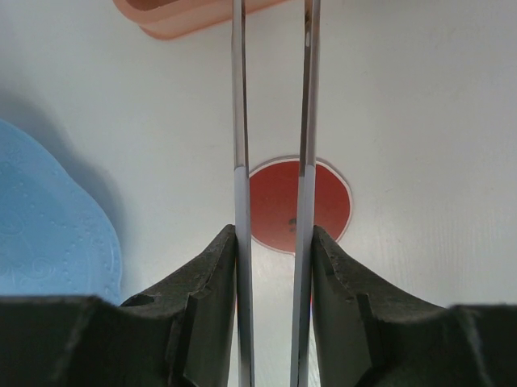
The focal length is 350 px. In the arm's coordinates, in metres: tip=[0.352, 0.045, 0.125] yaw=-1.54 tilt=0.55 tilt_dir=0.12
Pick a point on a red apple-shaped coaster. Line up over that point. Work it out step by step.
Red apple-shaped coaster: pixel (275, 176)
Going straight down, the gripper lands at: (284, 164)
Error right in the image ≈ -0.007 m
Error up in the image ≈ -0.010 m
Image right, in the arm's axes = (cos(yaw), sin(yaw)) = (cos(-1.54), sin(-1.54)) = (0.031, -1.000)
Image up, in the arm's axes = (-sin(yaw), cos(yaw)) = (1.000, 0.031)
Move = error right × image right + error up × image up = -0.007 × (0.031, -1.000) + (-0.010) × (1.000, 0.031) = (-0.010, 0.007) m
New position = tip + move = (0.352, 0.045) + (-0.010, 0.007) = (0.342, 0.052) m
Distance to move = √((-0.010)² + 0.007²) = 0.012 m
Lined up to begin with (within 0.02 m)? 0.012 < 0.02, so yes
